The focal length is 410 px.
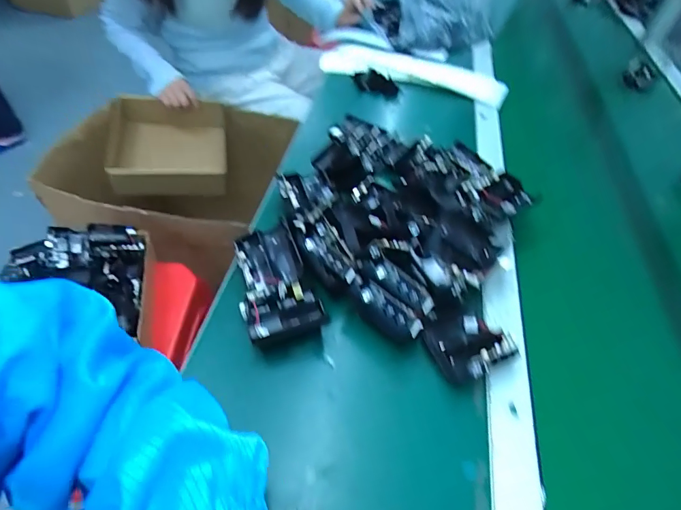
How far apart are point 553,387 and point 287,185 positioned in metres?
0.407

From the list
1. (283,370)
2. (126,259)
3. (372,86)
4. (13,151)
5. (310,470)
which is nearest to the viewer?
(310,470)

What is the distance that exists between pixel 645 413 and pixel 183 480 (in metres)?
0.478

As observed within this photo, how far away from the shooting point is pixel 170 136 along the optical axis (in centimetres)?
106.0

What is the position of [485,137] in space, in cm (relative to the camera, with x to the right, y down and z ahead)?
(25.8, -20.9, 73.1)

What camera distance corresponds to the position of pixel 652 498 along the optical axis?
417 millimetres

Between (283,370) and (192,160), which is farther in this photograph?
(192,160)

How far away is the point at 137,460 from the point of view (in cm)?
21.8

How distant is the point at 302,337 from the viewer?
429mm

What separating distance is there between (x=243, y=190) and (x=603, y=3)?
1.305 m

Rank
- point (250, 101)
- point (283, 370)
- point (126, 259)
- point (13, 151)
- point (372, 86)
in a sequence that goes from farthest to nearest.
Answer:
point (13, 151) > point (250, 101) > point (372, 86) > point (126, 259) > point (283, 370)

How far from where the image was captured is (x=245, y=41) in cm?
102.6

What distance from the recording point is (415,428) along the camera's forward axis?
382 mm

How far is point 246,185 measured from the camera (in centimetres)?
126.2

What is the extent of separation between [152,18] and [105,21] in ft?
0.627

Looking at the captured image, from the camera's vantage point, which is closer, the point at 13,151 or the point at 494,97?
the point at 494,97

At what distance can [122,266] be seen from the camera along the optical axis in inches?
28.31

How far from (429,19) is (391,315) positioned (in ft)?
2.530

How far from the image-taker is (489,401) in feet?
1.296

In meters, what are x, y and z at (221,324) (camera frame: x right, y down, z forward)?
(-0.127, 0.075, 0.438)

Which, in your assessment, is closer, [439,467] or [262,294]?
[439,467]

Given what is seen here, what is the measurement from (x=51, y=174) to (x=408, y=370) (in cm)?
103.7

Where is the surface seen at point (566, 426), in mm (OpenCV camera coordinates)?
(257, 195, 466)
